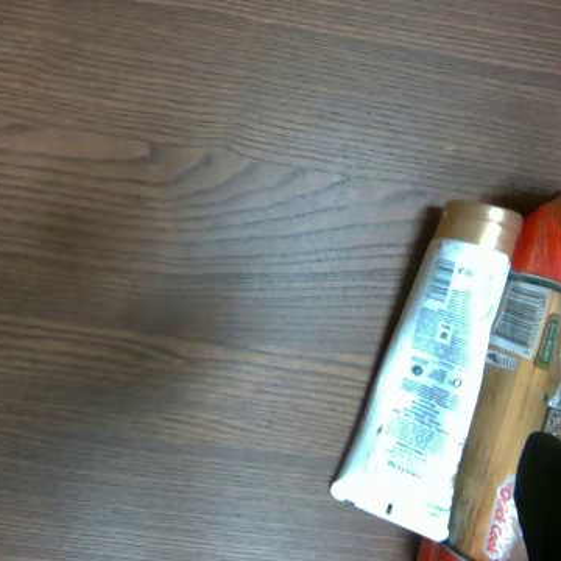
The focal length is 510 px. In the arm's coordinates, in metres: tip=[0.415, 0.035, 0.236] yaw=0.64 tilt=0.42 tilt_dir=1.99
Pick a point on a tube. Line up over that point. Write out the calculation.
Tube: at (393, 480)
Going straight down, the gripper lands at: (206, 317)
Error right in the image ≈ 0.121 m
Error up in the image ≈ -0.105 m
Image right, in the arm's axes = (cos(yaw), sin(yaw)) = (cos(0.64), sin(0.64)) = (0.802, 0.597)
Image up, in the arm's axes = (-sin(yaw), cos(yaw)) = (-0.597, 0.802)
Move = error right · image right + error up · image up = 0.121 · (0.802, 0.597) + (-0.105) · (-0.597, 0.802) = (0.160, -0.012) m
New position = tip + move = (0.415, 0.035) + (0.160, -0.012) = (0.575, 0.023) m
Length of the move = √(0.160² + (-0.012)²) = 0.160 m
Lined up already (within 0.02 m)? 0.160 ≥ 0.02, so no
